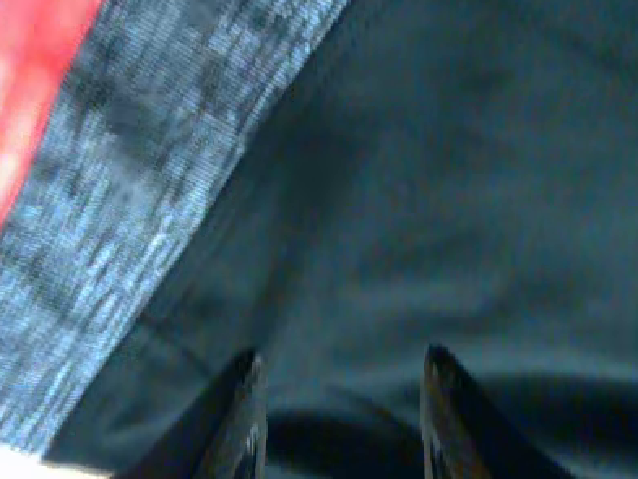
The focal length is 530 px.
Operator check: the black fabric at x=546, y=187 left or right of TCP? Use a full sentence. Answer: The side of the gripper that the black fabric at x=546, y=187 is on is the right.
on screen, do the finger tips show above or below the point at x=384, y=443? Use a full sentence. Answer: In the picture, the finger tips are above the point at x=384, y=443.
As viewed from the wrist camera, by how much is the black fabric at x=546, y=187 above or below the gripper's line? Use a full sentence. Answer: Aligning the fingers with the black fabric at x=546, y=187, as seen in the wrist camera, takes a vertical move of 0.020m up.
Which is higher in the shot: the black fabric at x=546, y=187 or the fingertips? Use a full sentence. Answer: The black fabric at x=546, y=187 is higher in the shot.
